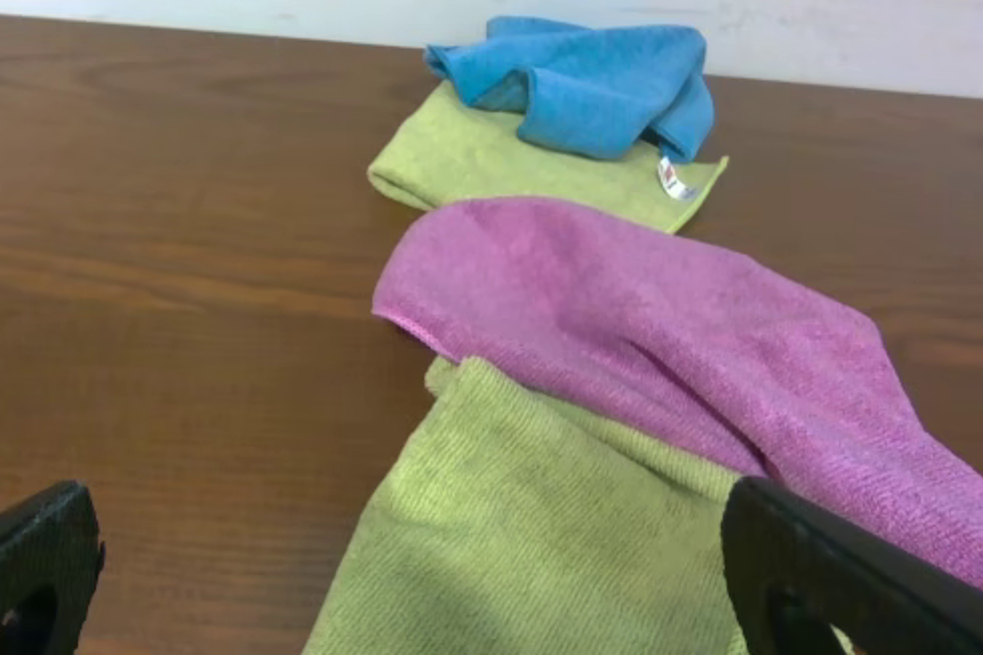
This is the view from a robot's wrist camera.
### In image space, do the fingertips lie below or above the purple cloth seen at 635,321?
In the photo, the fingertips are below the purple cloth seen at 635,321.

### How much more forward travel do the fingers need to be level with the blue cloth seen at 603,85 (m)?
0.39 m more.

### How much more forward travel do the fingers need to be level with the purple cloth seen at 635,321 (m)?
0.16 m more.

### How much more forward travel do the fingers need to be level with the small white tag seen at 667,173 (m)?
0.36 m more.

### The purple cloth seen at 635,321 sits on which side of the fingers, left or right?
My answer: right.

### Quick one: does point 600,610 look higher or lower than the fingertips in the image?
In the image, point 600,610 appears lower than the fingertips.

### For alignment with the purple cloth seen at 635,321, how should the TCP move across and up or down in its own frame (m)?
The sideways and vertical offset from the gripper's axis to the purple cloth seen at 635,321 is 0.09 m right and 0.05 m down.

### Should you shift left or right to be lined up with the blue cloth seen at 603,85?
right

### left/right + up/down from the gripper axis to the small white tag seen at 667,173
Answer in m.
Move the gripper 0.18 m right and 0.04 m down.

